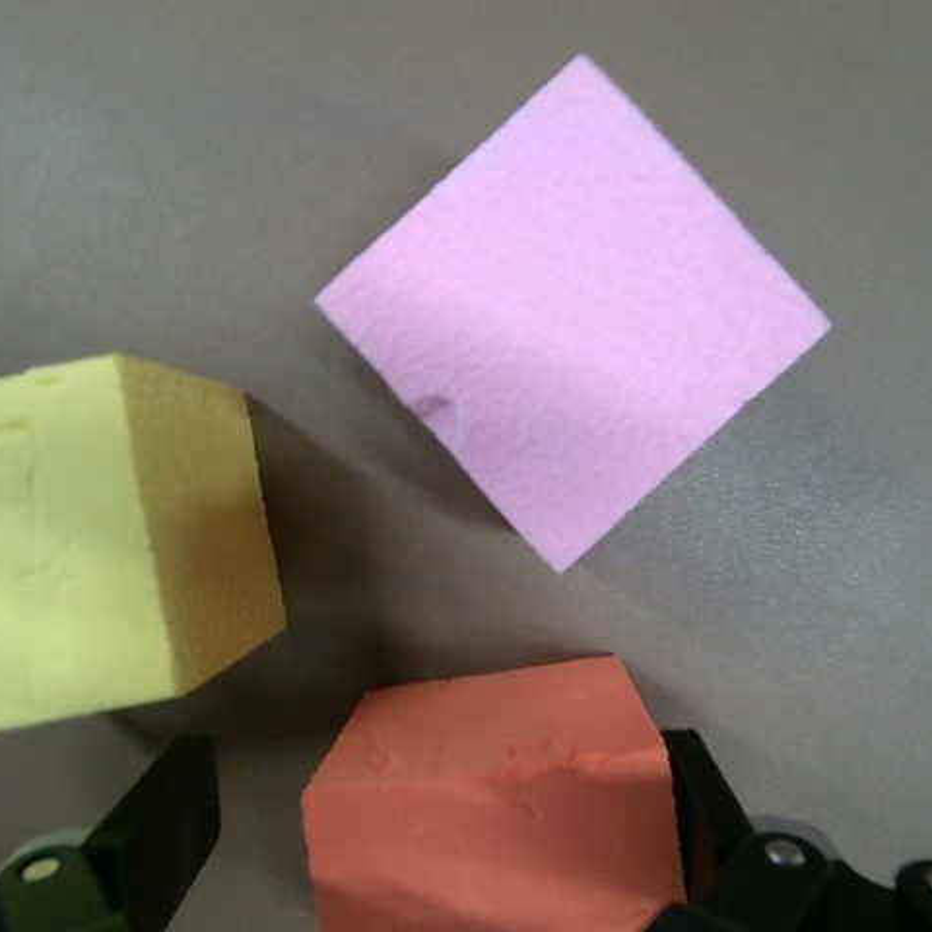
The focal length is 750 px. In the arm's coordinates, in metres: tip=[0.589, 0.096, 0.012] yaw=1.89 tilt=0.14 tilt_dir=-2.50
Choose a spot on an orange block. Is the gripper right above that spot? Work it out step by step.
Orange block: at (498, 804)
Going straight down, the gripper lands at: (440, 742)
Offset right in the image ≈ 0.014 m
Offset up in the image ≈ 0.003 m
Image right, in the arm's axes = (cos(yaw), sin(yaw)) = (cos(1.89), sin(1.89)) = (-0.314, 0.949)
Image up, in the arm's axes = (-sin(yaw), cos(yaw)) = (-0.949, -0.314)
Move = offset right × image right + offset up × image up = 0.014 × (-0.314, 0.949) + 0.003 × (-0.949, -0.314) = (-0.007, 0.012) m
New position = tip + move = (0.589, 0.096) + (-0.007, 0.012) = (0.582, 0.108) m
Distance to move = √((-0.007)² + 0.012²) = 0.014 m
Lined up (within 0.02 m)? 0.014 < 0.02, so yes
